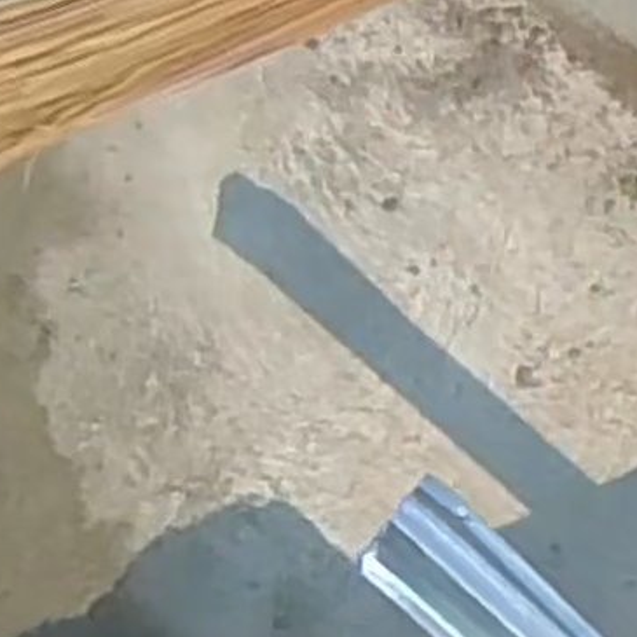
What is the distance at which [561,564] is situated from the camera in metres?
0.887

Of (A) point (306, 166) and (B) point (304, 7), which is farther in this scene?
(A) point (306, 166)

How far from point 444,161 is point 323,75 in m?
0.112

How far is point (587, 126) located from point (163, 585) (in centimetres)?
43.5

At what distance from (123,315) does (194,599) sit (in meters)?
0.197

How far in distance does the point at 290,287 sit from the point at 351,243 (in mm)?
53

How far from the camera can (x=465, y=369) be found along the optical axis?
92.0 cm

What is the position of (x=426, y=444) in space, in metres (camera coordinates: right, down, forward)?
(0.073, 0.083, 0.907)

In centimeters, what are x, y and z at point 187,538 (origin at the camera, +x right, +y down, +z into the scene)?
(-8.5, 14.2, 89.9)

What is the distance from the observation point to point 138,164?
954mm

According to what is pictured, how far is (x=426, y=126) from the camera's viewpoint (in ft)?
3.150

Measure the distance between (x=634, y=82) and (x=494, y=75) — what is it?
0.338ft

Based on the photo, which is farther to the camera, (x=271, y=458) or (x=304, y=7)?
(x=271, y=458)

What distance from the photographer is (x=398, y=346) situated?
92.5 centimetres

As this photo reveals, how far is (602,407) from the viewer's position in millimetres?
913

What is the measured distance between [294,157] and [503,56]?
177 mm

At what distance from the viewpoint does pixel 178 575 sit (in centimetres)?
89.5

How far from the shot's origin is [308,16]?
0.626 meters

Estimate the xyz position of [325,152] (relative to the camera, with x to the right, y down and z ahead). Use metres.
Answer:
(0.005, -0.121, 0.957)

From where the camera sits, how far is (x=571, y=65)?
0.970 metres
